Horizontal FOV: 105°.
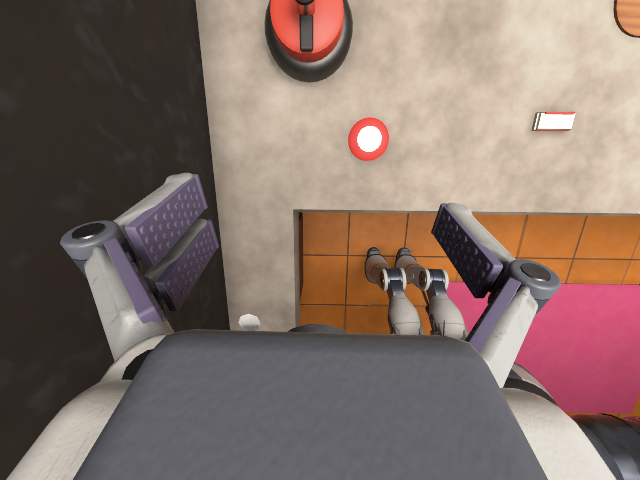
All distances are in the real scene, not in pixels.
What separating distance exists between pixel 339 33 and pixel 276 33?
0.085 metres

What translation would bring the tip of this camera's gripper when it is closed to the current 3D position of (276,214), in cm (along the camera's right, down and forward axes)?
(-8.2, -3.4, 32.3)

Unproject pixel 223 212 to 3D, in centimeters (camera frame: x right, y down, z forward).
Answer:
(-17.9, -5.1, 45.6)

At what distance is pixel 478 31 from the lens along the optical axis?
37.4cm

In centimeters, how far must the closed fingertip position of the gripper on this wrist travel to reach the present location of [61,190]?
20.1

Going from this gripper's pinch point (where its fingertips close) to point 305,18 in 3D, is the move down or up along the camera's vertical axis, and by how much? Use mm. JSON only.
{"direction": "up", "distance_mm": 270}

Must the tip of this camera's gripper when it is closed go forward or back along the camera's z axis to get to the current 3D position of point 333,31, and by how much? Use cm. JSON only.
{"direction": "forward", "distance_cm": 19.3}

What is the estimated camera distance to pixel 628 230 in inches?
52.99

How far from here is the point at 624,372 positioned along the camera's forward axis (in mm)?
1583

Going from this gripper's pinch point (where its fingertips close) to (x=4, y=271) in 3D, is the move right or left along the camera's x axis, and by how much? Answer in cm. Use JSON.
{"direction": "left", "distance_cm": 19.4}

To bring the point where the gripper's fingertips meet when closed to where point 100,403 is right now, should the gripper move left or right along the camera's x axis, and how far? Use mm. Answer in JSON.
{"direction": "left", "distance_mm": 34}

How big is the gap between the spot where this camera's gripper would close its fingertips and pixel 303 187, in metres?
0.321

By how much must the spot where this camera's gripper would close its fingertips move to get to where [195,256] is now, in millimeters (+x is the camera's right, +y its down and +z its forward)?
(-61, 21, -14)

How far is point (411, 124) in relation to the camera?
16.17 inches

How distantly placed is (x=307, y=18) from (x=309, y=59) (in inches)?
1.74

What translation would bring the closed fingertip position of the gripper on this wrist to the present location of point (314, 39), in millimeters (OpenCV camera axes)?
(-9, -253, 195)

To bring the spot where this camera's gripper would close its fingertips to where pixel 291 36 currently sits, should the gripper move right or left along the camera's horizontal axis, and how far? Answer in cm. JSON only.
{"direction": "left", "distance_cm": 3.9}

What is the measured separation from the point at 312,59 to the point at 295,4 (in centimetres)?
6.1

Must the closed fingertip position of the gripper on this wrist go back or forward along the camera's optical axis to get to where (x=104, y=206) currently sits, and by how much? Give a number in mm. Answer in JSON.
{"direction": "forward", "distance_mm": 87}

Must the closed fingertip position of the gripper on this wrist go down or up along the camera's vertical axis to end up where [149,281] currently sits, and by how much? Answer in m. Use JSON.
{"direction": "down", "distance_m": 0.030}
